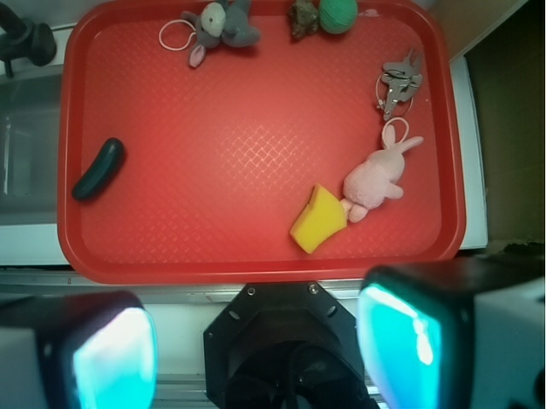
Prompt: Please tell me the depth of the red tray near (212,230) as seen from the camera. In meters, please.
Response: About 0.284 m

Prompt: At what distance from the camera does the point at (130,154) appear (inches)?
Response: About 11.3 in

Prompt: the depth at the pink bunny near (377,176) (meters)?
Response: About 0.253 m

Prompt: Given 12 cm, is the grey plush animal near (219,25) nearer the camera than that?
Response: No

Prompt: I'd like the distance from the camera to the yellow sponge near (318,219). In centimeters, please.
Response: About 25.3 cm

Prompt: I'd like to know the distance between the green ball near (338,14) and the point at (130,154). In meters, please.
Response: About 0.256 m

